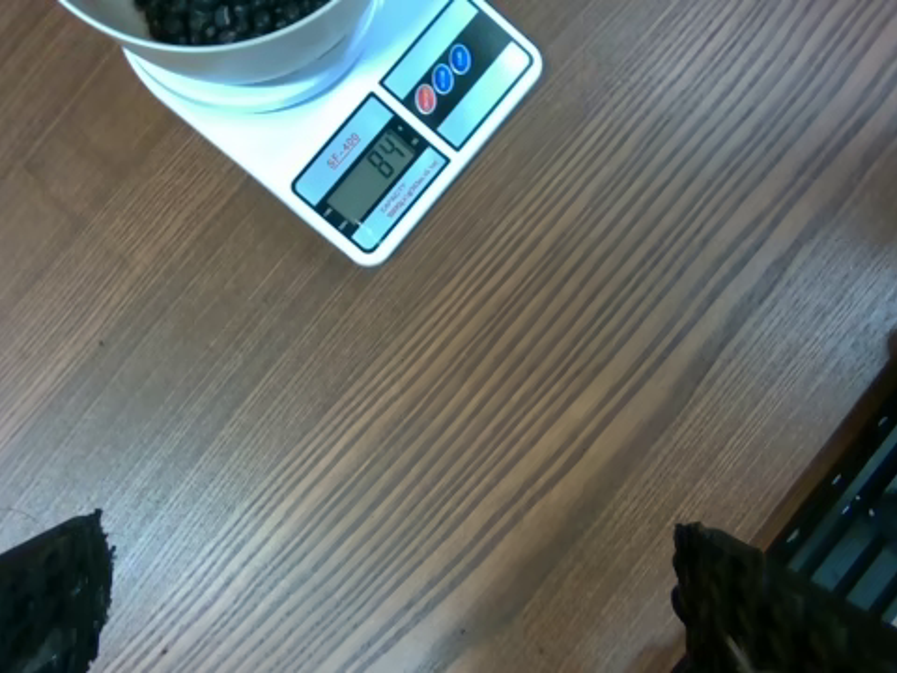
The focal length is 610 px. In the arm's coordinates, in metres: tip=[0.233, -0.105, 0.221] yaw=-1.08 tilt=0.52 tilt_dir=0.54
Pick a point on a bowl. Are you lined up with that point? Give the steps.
Bowl: at (268, 57)
Where the gripper would land: (415, 429)
Gap right in the image ≈ -0.063 m
Gap up in the image ≈ 0.163 m
Image right, in the arm's axes = (cos(yaw), sin(yaw)) = (cos(-1.08), sin(-1.08)) = (0.471, -0.882)
Image up, in the arm's axes = (-sin(yaw), cos(yaw)) = (0.882, 0.471)
Move = gap right × image right + gap up × image up = -0.063 × (0.471, -0.882) + 0.163 × (0.882, 0.471) = (0.114, 0.132) m
Goal = tip + move = (0.233, -0.105) + (0.114, 0.132) = (0.347, 0.027) m
Length of the move = √(0.114² + 0.132²) = 0.174 m
Lined up (within 0.02 m)? 0.174 ≥ 0.02, so no
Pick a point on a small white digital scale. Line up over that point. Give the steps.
Small white digital scale: at (355, 133)
Where the gripper would land: (415, 429)
Gap right in the image ≈ -0.032 m
Gap up in the image ≈ 0.156 m
Image right, in the arm's axes = (cos(yaw), sin(yaw)) = (cos(-1.08), sin(-1.08)) = (0.471, -0.882)
Image up, in the arm's axes = (-sin(yaw), cos(yaw)) = (0.882, 0.471)
Move = gap right × image right + gap up × image up = -0.032 × (0.471, -0.882) + 0.156 × (0.882, 0.471) = (0.123, 0.102) m
Goal = tip + move = (0.233, -0.105) + (0.123, 0.102) = (0.356, -0.003) m
Length of the move = √(0.123² + 0.102²) = 0.160 m
Lined up to begin with (within 0.02 m)? 0.160 ≥ 0.02, so no
